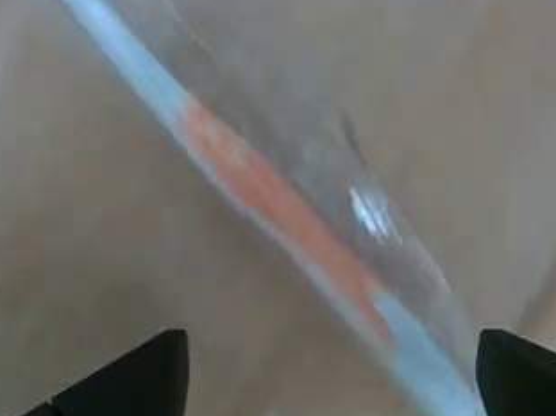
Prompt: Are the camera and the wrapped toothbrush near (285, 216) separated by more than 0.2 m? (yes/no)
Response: no

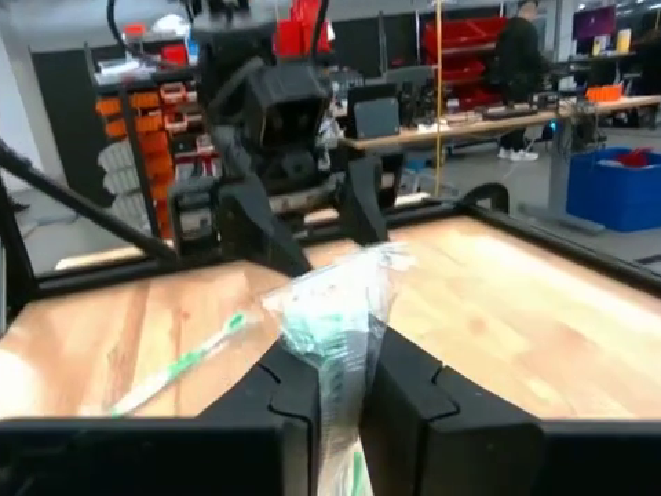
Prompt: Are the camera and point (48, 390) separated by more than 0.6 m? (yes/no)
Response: no

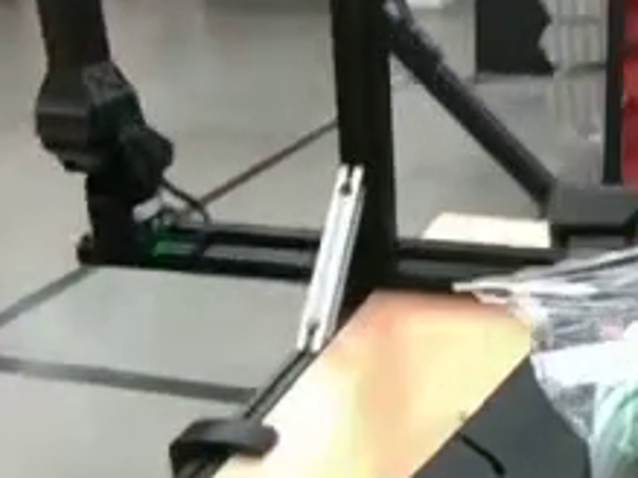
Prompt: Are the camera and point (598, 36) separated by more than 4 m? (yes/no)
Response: no

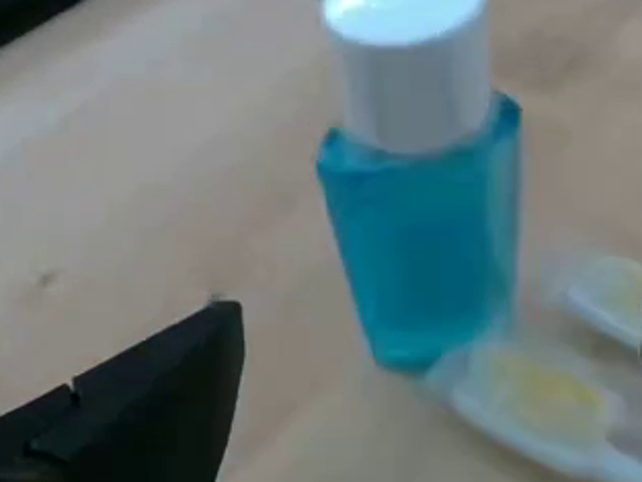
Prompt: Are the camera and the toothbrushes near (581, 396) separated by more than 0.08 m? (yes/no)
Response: yes

